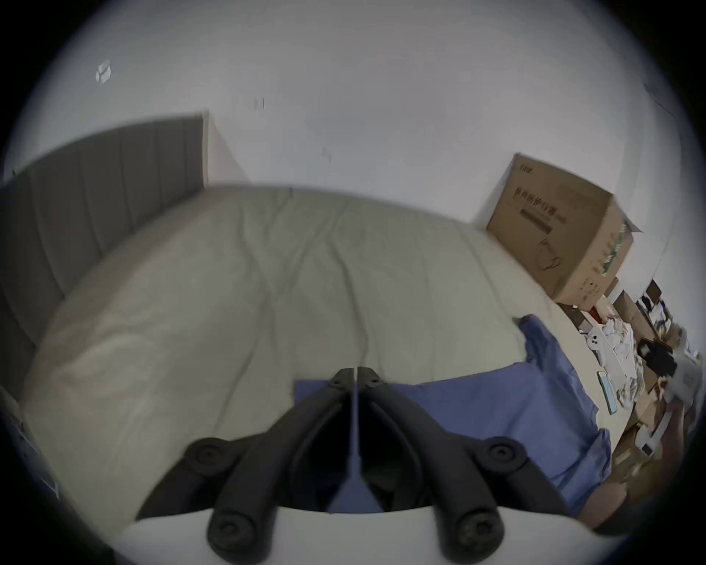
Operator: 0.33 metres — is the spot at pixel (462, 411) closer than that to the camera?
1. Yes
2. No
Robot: 1
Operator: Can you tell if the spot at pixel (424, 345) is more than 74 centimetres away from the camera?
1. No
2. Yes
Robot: 1
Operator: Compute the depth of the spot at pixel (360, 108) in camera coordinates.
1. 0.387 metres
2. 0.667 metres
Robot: 2
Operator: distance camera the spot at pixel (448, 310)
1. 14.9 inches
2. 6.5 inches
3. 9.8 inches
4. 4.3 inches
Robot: 1
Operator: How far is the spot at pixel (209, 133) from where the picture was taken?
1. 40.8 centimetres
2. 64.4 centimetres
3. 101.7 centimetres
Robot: 2
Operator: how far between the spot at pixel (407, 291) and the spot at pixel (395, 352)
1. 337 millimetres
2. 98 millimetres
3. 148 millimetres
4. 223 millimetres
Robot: 3
